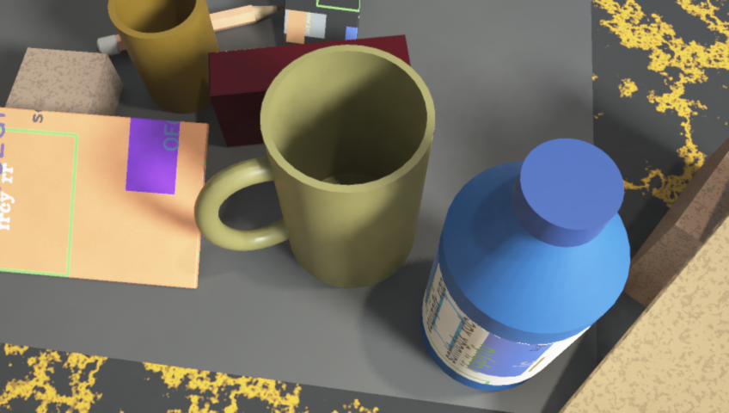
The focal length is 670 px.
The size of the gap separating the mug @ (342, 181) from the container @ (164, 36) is 7.7 cm.
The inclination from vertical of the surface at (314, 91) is 0 degrees.
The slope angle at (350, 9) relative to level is 48 degrees.
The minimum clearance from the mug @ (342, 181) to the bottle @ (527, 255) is 1.8 cm.
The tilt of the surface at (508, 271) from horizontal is 56 degrees.
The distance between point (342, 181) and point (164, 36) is 11.4 cm.
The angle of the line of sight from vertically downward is 26 degrees.
